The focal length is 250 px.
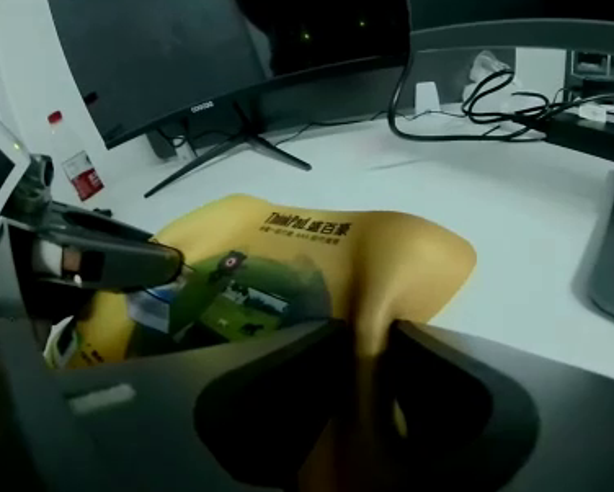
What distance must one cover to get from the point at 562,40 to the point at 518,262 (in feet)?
0.42

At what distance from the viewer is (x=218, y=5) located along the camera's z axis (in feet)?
0.74

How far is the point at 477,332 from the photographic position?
0.10 m

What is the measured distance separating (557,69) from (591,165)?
1.533 feet

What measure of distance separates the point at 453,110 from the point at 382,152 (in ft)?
0.58

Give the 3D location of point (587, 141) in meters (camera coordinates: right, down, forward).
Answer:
(0.284, -0.100, 0.134)

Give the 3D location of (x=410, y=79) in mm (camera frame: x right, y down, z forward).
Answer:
(152, -260, 305)

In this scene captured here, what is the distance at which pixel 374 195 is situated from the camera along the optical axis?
0.691 feet

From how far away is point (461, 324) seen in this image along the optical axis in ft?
0.34

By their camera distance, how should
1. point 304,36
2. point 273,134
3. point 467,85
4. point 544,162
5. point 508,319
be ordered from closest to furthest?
1. point 508,319
2. point 544,162
3. point 304,36
4. point 467,85
5. point 273,134

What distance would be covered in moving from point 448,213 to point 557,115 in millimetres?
217

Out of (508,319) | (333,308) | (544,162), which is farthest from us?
(544,162)

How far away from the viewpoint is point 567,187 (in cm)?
12.7

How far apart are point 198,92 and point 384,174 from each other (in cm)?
30.3

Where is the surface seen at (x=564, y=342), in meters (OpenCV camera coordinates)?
(0.109, 0.050, 0.071)

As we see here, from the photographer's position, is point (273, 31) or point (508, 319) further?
point (273, 31)

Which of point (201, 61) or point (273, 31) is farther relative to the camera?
point (201, 61)

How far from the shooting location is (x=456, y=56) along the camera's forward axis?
25.4cm

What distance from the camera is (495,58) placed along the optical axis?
0.742 ft

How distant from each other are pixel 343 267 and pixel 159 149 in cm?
61.3

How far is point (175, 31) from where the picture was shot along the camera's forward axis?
0.858 ft

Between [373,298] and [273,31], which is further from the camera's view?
[273,31]

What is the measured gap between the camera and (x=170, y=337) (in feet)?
0.53
